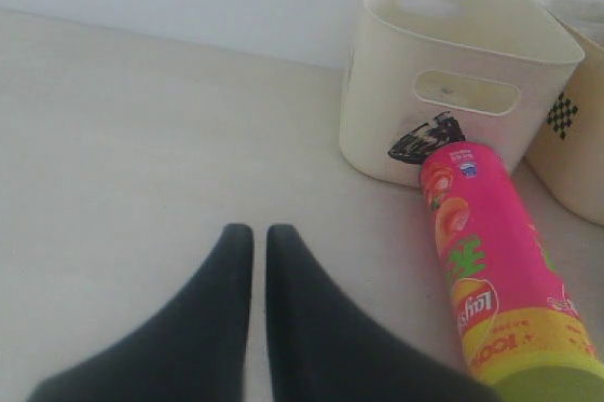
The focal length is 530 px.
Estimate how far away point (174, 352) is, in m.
0.065
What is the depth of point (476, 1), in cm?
60.1
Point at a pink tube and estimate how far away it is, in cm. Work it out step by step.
Pixel: (491, 282)
Opposite edges: (456, 321), (552, 271)
Size in pixels = √((552 − 456)² + (321 − 271)²) = 108 px
Physical size ≈ 6.3 cm
Distance from the camera = focal length × physical size ÷ size in pixels = 530 × 6.3 ÷ 108 = 30.9 cm
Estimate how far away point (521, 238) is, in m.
0.335
